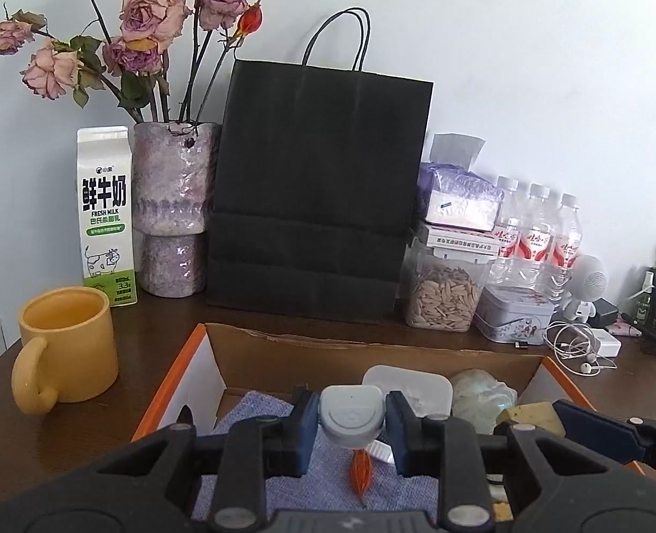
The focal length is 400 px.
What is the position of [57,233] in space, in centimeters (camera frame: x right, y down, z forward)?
(-50.3, -7.3, 61.6)

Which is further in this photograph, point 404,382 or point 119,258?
point 119,258

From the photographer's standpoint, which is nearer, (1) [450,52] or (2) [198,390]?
(2) [198,390]

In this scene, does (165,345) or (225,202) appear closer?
(165,345)

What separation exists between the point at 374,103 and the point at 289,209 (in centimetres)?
17.1

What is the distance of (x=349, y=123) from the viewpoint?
1.555ft

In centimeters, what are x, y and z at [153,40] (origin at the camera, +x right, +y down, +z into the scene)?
(-19.1, -24.9, 35.3)

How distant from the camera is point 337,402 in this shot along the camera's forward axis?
0.137 metres

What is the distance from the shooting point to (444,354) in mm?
341

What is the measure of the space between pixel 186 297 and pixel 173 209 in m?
0.132

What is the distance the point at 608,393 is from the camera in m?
0.414

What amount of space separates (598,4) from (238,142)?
683mm

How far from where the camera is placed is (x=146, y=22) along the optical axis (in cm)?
33.3

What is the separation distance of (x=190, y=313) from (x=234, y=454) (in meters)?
0.455

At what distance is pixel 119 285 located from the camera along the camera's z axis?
481mm

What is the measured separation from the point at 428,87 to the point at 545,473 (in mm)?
467

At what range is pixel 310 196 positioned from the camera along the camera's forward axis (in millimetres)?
498

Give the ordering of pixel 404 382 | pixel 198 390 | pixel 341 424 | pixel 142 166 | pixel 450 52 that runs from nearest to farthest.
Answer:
pixel 341 424
pixel 404 382
pixel 198 390
pixel 142 166
pixel 450 52

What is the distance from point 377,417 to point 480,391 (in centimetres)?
21.5

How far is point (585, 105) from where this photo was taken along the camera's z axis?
55.0 cm

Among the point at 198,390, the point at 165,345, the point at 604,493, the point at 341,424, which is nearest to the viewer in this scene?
the point at 604,493

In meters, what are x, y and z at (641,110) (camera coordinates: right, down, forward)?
(0.586, -0.319, 0.543)

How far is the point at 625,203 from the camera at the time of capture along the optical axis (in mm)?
600
